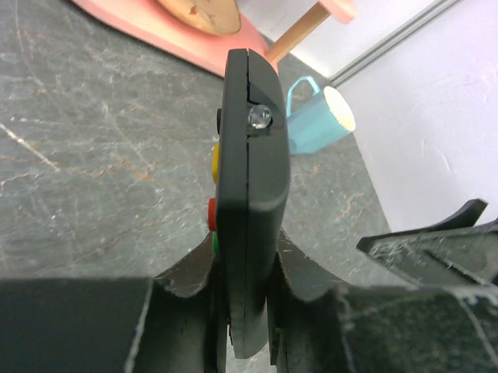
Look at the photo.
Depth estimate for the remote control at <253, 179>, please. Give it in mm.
Approximately 57 mm.
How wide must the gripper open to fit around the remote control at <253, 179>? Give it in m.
Looks like 0.013 m.
